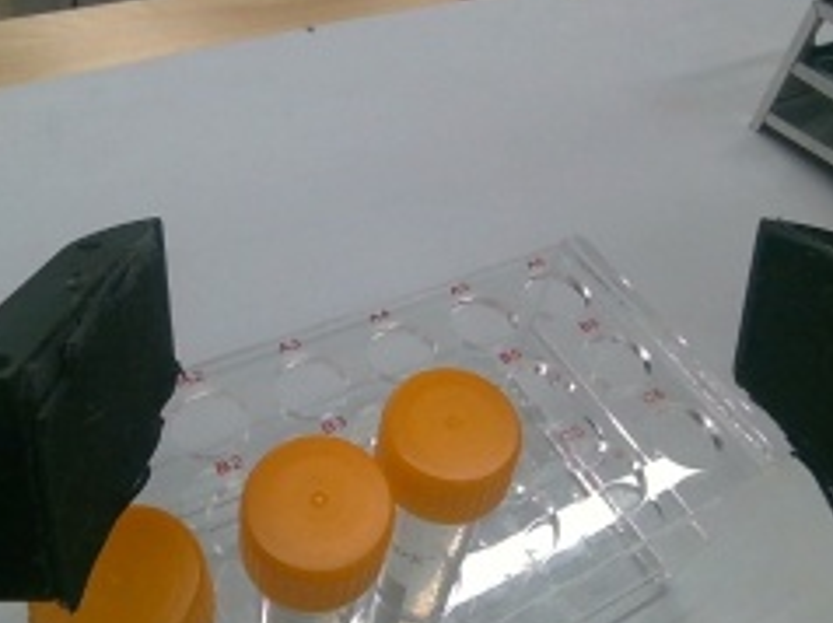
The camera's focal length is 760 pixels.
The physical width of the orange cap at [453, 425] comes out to 0.8 in.
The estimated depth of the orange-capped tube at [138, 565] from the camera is 3.2 in.
